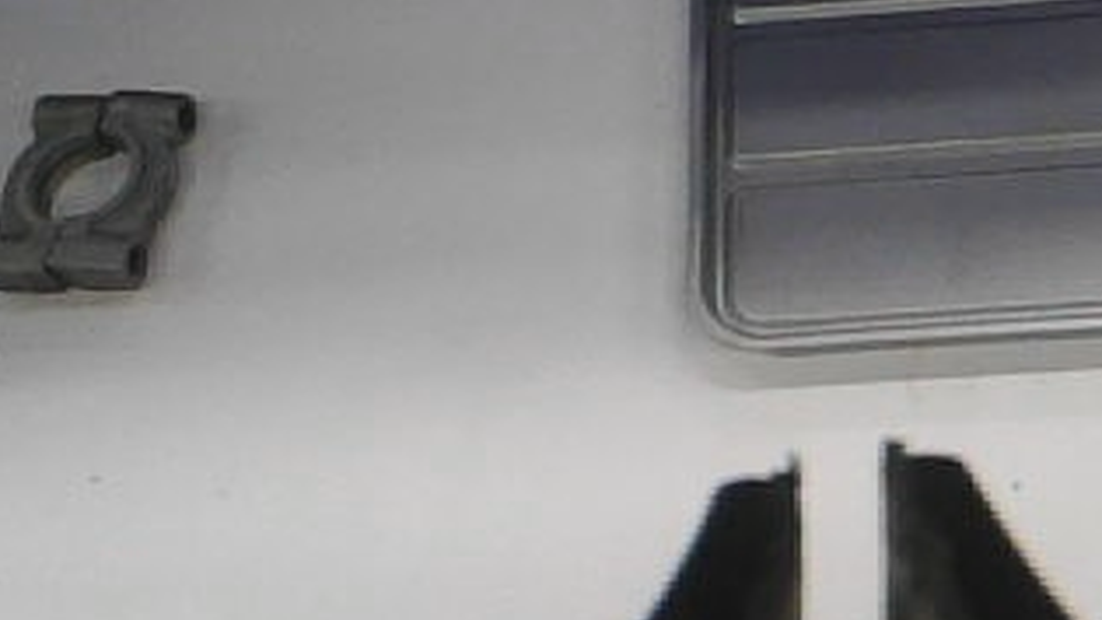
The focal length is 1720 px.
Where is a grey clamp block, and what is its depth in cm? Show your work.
Location: (96, 250)
Edges: (52, 290), (121, 92)
Span in pixels = sqrt((121 - 52)^2 + (290 - 92)^2) = 210 px
Real span: about 5.2 cm
Depth = focal length * real span / span in pixels = 1720 * 5.2 / 210 = 42.6 cm
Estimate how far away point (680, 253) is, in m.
0.409
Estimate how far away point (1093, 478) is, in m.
0.368
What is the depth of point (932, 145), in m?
0.412
